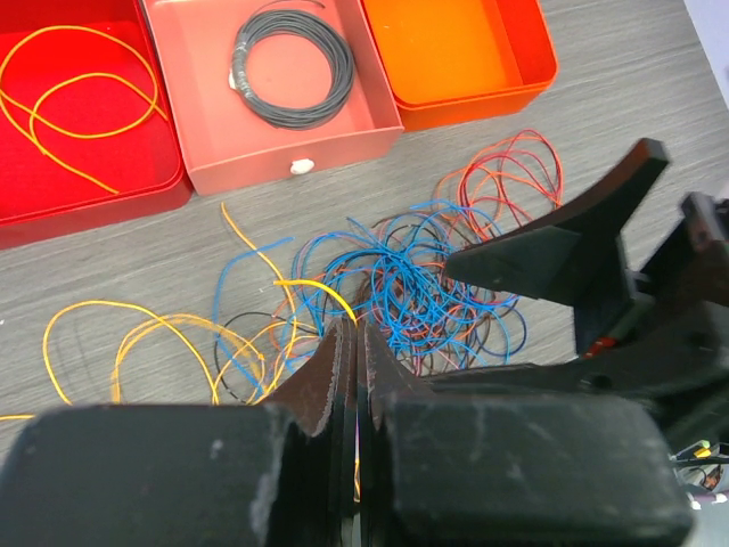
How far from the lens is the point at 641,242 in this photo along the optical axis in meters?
0.507

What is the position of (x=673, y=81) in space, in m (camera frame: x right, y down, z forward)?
(0.385, -0.243, 0.552)

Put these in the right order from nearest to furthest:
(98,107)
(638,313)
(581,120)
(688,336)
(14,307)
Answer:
(688,336), (638,313), (14,307), (98,107), (581,120)

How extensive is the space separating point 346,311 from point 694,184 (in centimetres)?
45.9

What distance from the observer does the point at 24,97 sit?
37.6cm

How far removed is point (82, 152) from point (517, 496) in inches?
17.70

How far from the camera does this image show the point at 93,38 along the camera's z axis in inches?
15.54

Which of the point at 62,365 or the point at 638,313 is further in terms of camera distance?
the point at 62,365

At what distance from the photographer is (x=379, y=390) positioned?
85 mm

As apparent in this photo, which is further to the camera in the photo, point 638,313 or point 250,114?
point 250,114

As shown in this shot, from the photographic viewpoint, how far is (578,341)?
0.234 metres

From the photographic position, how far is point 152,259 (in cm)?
38.4

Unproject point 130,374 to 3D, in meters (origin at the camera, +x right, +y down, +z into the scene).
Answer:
(-0.195, 0.082, 0.368)

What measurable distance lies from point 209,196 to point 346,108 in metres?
0.160

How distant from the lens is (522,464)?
0.031m

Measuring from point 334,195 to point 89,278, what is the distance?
0.224 m

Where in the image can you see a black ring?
[289,70]

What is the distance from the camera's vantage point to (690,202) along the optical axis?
184mm
